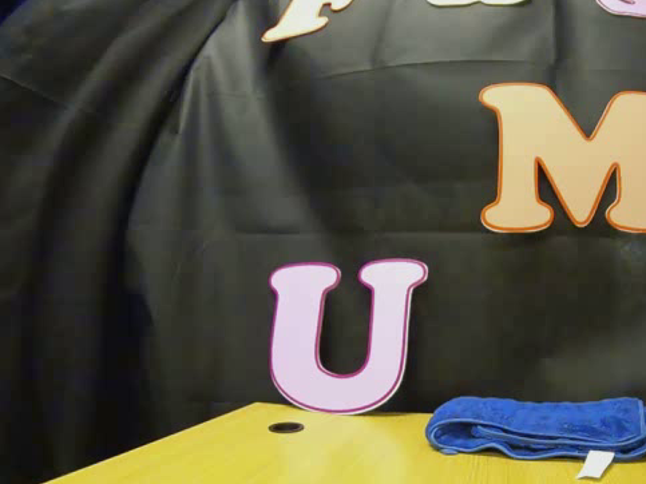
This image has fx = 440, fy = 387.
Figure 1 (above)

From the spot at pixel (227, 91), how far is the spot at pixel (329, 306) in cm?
62.7 cm
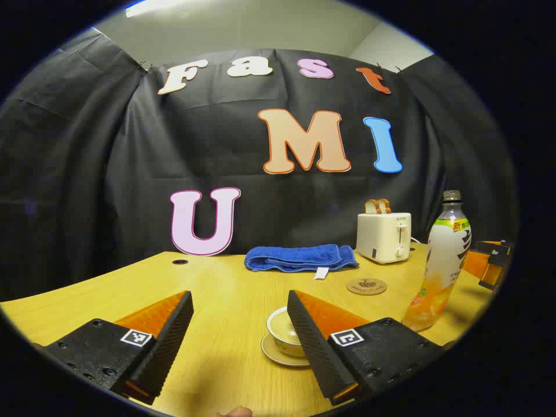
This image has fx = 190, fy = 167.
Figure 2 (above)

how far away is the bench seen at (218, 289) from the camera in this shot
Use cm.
33.3 cm
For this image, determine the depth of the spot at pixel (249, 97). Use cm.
68.8 cm
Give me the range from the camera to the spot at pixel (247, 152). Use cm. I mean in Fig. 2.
67.7 cm
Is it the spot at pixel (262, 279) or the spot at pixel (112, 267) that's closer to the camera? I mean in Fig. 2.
the spot at pixel (262, 279)
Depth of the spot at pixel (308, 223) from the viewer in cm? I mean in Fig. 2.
66.8 cm
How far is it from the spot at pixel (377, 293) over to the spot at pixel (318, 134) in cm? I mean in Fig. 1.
38.4 cm
